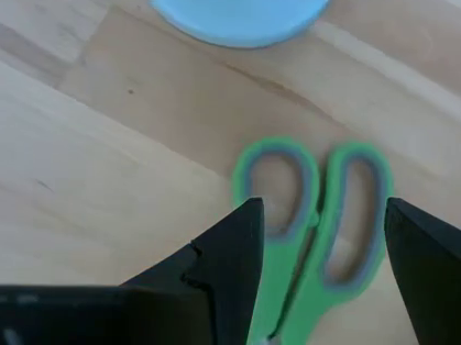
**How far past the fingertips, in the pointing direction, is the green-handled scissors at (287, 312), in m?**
~0.026m.

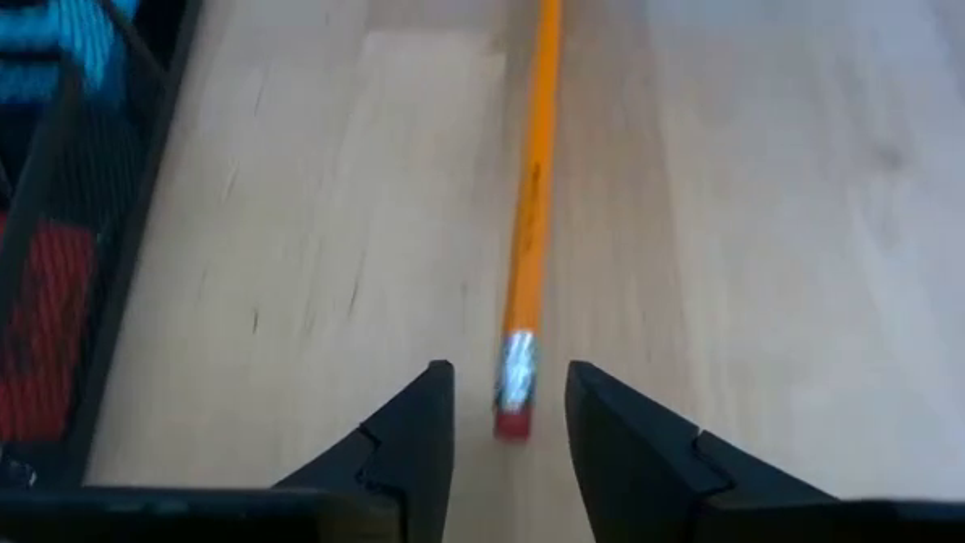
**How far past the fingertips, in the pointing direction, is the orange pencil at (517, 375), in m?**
~0.013m.

